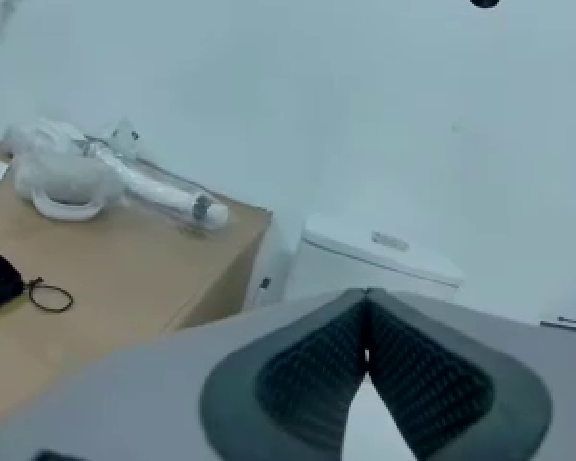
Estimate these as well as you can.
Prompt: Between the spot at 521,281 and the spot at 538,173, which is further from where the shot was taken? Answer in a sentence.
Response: The spot at 521,281 is deeper.

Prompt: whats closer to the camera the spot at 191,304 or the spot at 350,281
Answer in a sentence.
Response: The spot at 191,304 is closest.

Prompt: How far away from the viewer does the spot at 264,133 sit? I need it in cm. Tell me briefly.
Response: 74.1cm or so.

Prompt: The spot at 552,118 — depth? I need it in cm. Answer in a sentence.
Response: The camera is 58.5cm from the spot at 552,118.

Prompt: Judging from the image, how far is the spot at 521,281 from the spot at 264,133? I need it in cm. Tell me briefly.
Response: About 89.5cm, straight-line.

